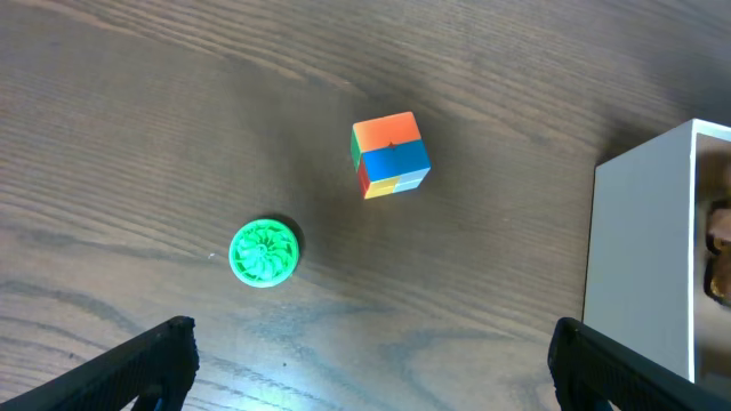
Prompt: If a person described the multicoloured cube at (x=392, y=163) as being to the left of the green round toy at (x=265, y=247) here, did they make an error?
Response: yes

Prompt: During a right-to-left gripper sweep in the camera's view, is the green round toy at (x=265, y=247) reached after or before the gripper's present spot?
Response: after

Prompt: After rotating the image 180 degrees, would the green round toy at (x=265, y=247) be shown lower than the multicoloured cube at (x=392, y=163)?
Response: no

